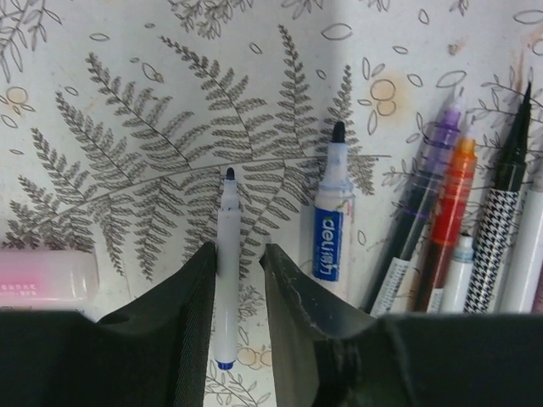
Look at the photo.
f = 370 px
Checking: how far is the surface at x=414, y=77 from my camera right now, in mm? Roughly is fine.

138

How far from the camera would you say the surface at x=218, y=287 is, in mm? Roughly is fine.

149

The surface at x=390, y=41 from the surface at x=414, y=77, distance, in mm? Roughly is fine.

15

